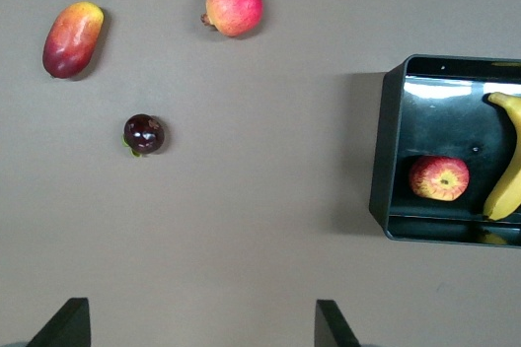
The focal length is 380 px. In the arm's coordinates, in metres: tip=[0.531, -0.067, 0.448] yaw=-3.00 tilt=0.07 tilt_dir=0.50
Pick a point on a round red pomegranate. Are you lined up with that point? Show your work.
Round red pomegranate: pixel (233, 2)
Spot straight below the gripper: (238, 181)
Error right in the image ~ 0.001 m
Error up in the image ~ 0.250 m
Image right, in the arm's axes = (cos(yaw), sin(yaw)) = (cos(-3.00), sin(-3.00)) = (-0.990, -0.141)
Image up, in the arm's axes = (-sin(yaw), cos(yaw)) = (0.141, -0.990)
Move = error right * image right + error up * image up = 0.001 * (-0.990, -0.141) + 0.250 * (0.141, -0.990) = (0.034, -0.248) m
Goal = tip + move = (0.531, -0.067) + (0.034, -0.248) = (0.565, -0.315) m
Length of the move = sqrt(0.034**2 + (-0.248)**2) = 0.250 m
Lined up (within 0.02 m)? 0.250 >= 0.02, so no
